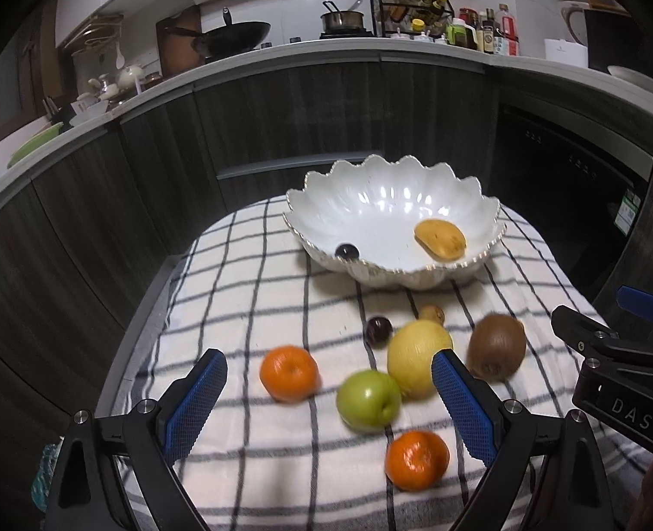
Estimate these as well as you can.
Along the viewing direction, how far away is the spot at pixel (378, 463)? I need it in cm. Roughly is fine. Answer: 16 centimetres
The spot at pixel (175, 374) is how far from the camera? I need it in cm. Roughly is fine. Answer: 23 centimetres
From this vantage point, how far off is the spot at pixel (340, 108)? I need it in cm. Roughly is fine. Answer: 72 centimetres
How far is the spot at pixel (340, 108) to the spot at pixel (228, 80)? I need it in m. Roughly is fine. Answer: 0.36 metres
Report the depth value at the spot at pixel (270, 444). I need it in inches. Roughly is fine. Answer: 7 inches
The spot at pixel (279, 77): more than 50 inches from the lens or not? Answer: nope
